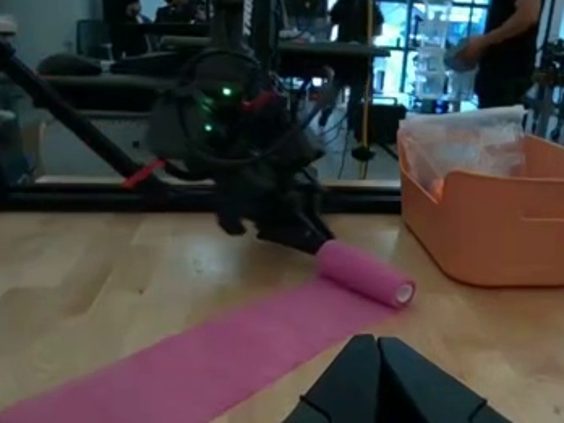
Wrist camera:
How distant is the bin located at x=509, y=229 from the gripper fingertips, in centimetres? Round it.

Roughly 43 centimetres.

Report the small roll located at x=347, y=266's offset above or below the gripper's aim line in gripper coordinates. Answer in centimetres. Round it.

12 centimetres down.

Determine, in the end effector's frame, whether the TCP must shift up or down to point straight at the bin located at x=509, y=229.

Down.

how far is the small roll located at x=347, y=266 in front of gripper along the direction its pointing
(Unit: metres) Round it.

Approx. 0.38 metres.

